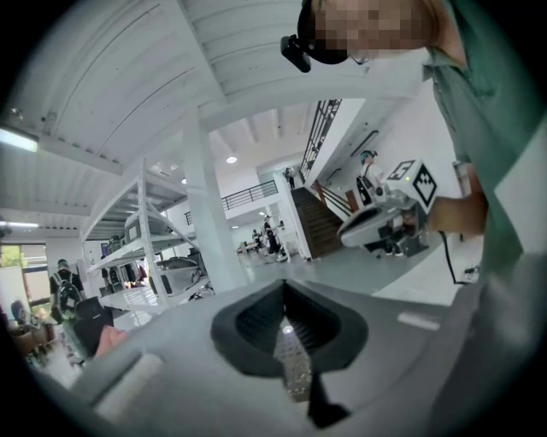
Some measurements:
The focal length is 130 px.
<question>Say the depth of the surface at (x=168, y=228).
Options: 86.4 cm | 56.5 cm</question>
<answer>86.4 cm</answer>
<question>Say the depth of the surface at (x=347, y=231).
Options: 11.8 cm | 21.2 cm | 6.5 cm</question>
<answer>21.2 cm</answer>
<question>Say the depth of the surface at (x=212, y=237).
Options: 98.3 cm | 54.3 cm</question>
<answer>98.3 cm</answer>
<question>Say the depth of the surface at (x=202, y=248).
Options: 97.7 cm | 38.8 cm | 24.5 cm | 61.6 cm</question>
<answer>97.7 cm</answer>
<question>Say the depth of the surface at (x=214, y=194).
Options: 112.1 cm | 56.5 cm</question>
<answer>112.1 cm</answer>
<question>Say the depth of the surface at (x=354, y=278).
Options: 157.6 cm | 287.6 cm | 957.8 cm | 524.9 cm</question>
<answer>157.6 cm</answer>
